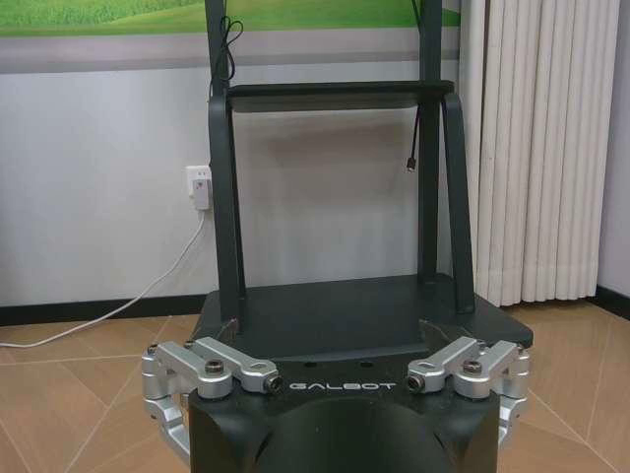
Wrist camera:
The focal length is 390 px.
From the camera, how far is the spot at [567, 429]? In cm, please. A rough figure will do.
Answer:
63 cm
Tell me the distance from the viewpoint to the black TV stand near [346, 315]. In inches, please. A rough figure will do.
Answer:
35 in
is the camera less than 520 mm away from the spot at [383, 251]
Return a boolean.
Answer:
false
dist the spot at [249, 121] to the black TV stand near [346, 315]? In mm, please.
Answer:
590 mm
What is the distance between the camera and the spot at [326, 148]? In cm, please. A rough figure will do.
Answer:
110 cm
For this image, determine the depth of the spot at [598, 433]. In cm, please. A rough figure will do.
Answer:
62 cm
